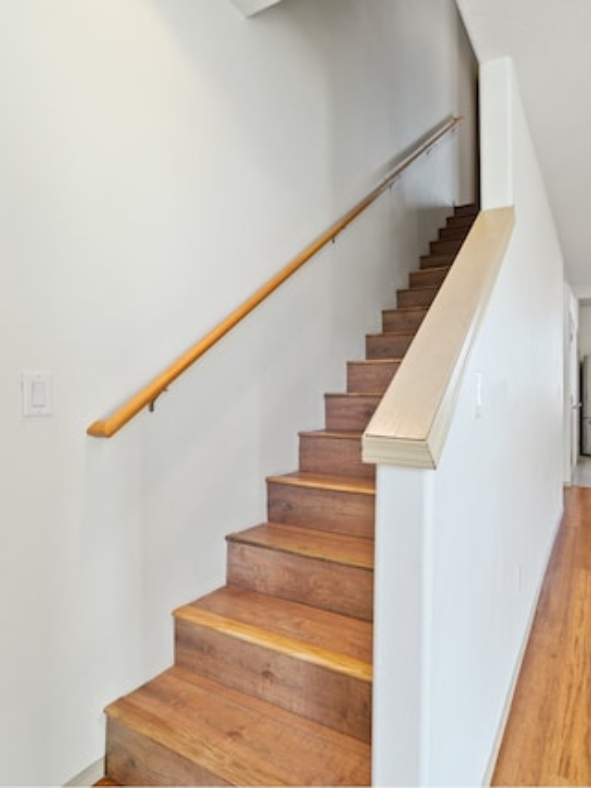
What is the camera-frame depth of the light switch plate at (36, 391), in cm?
132.4
